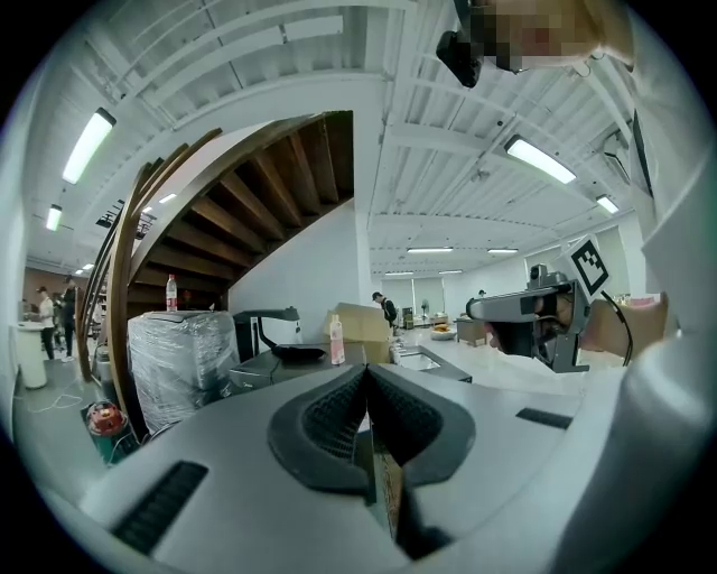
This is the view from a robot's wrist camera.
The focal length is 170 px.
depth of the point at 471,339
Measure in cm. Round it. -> 385 centimeters
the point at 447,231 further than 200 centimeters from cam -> Yes
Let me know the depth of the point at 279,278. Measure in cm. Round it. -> 195 centimeters
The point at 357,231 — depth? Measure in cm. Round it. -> 219 centimeters
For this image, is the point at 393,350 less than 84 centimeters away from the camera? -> No
